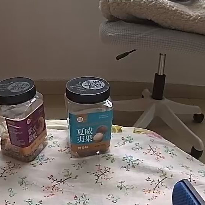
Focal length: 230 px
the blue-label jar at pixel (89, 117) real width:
9.4 cm.
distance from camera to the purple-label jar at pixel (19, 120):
45.4 cm.
